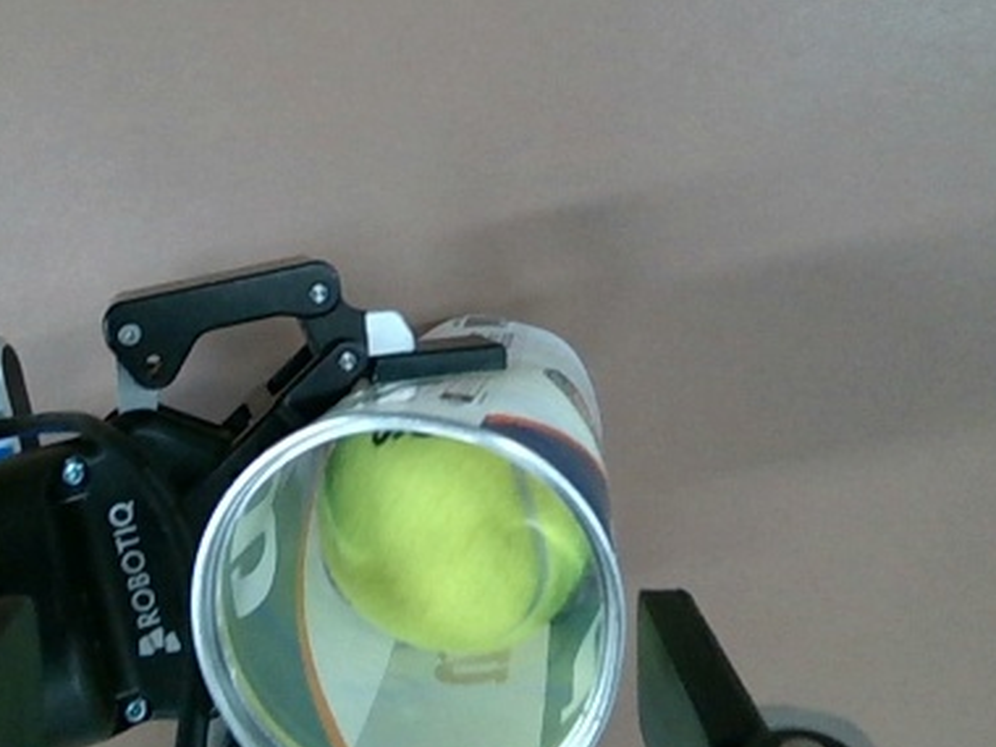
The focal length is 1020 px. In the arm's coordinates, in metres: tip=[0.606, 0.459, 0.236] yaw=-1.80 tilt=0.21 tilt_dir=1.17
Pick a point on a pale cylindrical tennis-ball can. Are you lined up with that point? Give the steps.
Pale cylindrical tennis-ball can: at (415, 737)
Where the gripper would land: (422, 475)
Offset right in the picture ~ 0.000 m
Offset up in the picture ~ -0.057 m
Picture right, in the arm's axes = (cos(yaw), sin(yaw)) = (cos(-1.80), sin(-1.80)) = (-0.227, -0.974)
Picture up, in the arm's axes = (-sin(yaw), cos(yaw)) = (0.974, -0.227)
Move = offset right * picture right + offset up * picture up = 0.000 * (-0.227, -0.974) + (-0.057) * (0.974, -0.227) = (-0.056, 0.013) m
New position = tip + move = (0.606, 0.459) + (-0.056, 0.013) = (0.550, 0.472) m
Length of the move = sqrt((-0.056)**2 + 0.013**2) = 0.057 m
Lined up (within 0.02 m)? 0.057 >= 0.02, so no
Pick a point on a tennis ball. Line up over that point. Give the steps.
Tennis ball: at (449, 546)
Where the gripper would land: (422, 475)
Offset right in the picture ~ 0.006 m
Offset up in the picture ~ -0.016 m
Picture right, in the arm's axes = (cos(yaw), sin(yaw)) = (cos(-1.80), sin(-1.80)) = (-0.227, -0.974)
Picture up, in the arm's axes = (-sin(yaw), cos(yaw)) = (0.974, -0.227)
Move = offset right * picture right + offset up * picture up = 0.006 * (-0.227, -0.974) + (-0.016) * (0.974, -0.227) = (-0.017, -0.002) m
New position = tip + move = (0.606, 0.459) + (-0.017, -0.002) = (0.589, 0.457) m
Length of the move = sqrt((-0.017)**2 + (-0.002)**2) = 0.017 m
Lined up already (within 0.02 m)? 0.017 < 0.02, so yes
